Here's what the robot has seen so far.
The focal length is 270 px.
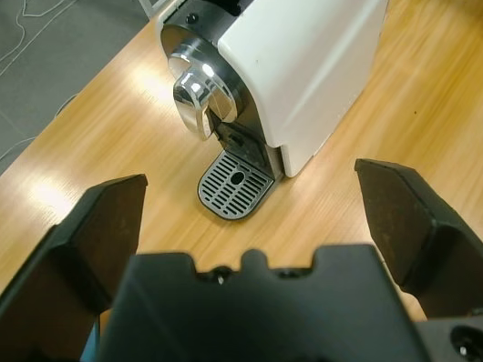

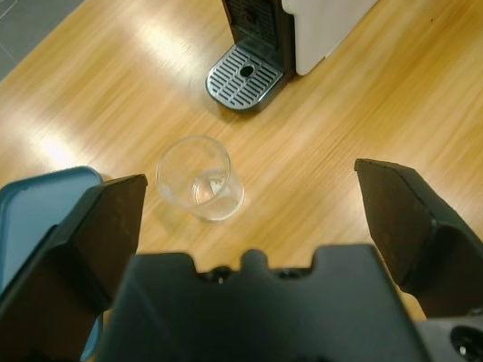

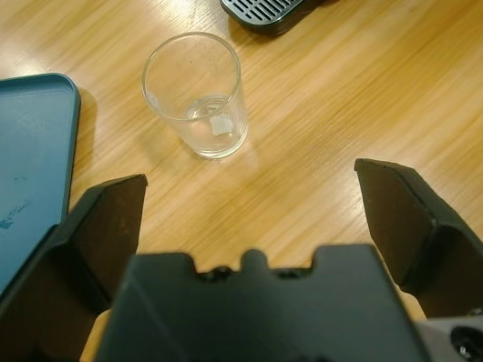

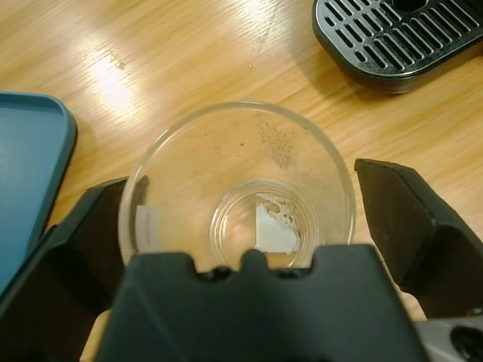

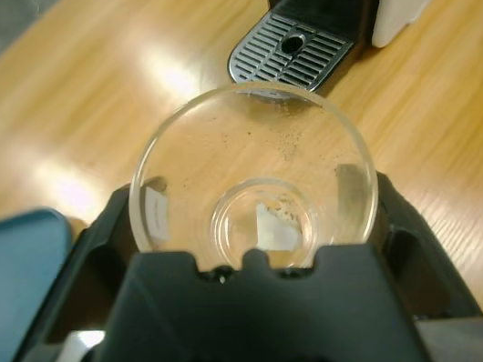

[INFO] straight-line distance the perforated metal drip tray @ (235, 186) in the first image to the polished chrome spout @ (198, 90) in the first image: 15.9 centimetres
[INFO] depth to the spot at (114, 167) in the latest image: 24.9 centimetres
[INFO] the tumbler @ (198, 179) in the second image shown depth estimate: 33.4 centimetres
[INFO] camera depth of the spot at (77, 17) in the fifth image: 36.3 centimetres
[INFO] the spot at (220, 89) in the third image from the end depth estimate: 26.4 centimetres
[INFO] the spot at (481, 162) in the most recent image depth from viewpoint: 17.1 centimetres
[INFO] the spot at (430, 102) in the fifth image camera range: 19.6 centimetres
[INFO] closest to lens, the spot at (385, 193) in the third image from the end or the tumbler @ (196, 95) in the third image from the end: the spot at (385, 193) in the third image from the end
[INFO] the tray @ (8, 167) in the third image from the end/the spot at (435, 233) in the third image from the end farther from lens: the tray @ (8, 167) in the third image from the end
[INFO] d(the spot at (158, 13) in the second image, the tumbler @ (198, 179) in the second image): 29.9 centimetres
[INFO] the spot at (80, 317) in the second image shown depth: 7.8 centimetres
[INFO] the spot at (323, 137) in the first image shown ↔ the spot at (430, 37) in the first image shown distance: 22.9 centimetres
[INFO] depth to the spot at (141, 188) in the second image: 11.5 centimetres
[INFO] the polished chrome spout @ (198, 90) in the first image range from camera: 19.4 centimetres
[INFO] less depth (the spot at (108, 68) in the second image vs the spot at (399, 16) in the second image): the spot at (399, 16) in the second image
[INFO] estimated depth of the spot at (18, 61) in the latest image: 35.9 centimetres
